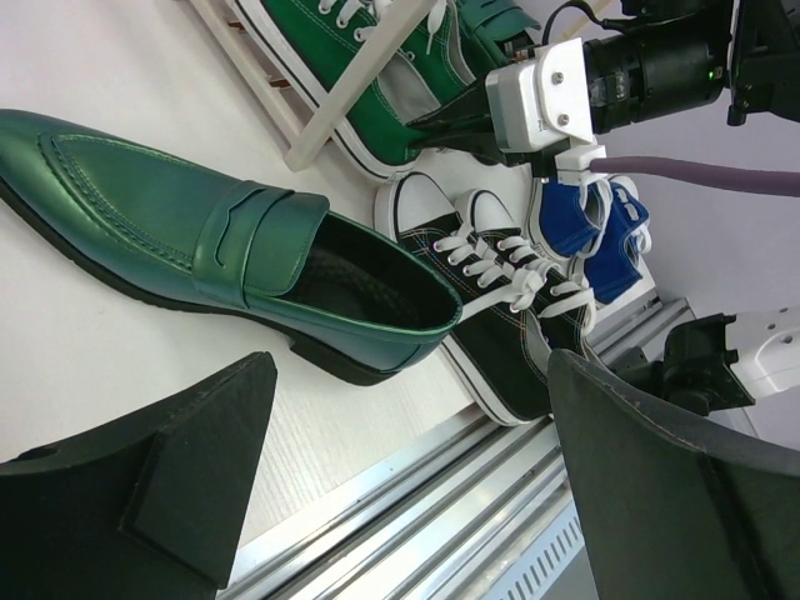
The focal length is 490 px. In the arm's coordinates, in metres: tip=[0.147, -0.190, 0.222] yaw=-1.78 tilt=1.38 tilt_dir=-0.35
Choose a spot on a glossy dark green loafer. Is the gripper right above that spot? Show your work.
Glossy dark green loafer: at (181, 236)
Where the gripper would land: (219, 454)
Error right in the image ≈ -0.056 m
Error up in the image ≈ 0.107 m
Image right, in the arm's axes = (cos(yaw), sin(yaw)) = (cos(-1.78), sin(-1.78)) = (-0.208, -0.978)
Image up, in the arm's axes = (-sin(yaw), cos(yaw)) = (0.978, -0.208)
Move = error right × image right + error up × image up = -0.056 × (-0.208, -0.978) + 0.107 × (0.978, -0.208) = (0.116, 0.033) m
New position = tip + move = (0.147, -0.190) + (0.116, 0.033) = (0.263, -0.157) m
Length of the move = √(0.116² + 0.033²) = 0.121 m
Lined up (within 0.02 m)? 0.121 ≥ 0.02, so no
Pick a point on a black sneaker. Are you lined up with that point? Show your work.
Black sneaker: at (498, 346)
Where the gripper would land: (219, 454)
Error right in the image ≈ 0.200 m
Error up in the image ≈ 0.101 m
Image right, in the arm's axes = (cos(yaw), sin(yaw)) = (cos(-1.78), sin(-1.78)) = (-0.208, -0.978)
Image up, in the arm's axes = (-sin(yaw), cos(yaw)) = (0.978, -0.208)
Move = error right × image right + error up × image up = 0.200 × (-0.208, -0.978) + 0.101 × (0.978, -0.208) = (0.057, -0.217) m
New position = tip + move = (0.147, -0.190) + (0.057, -0.217) = (0.204, -0.407) m
Length of the move = √(0.057² + (-0.217)²) = 0.224 m
Lined up (within 0.02 m)? 0.224 ≥ 0.02, so no
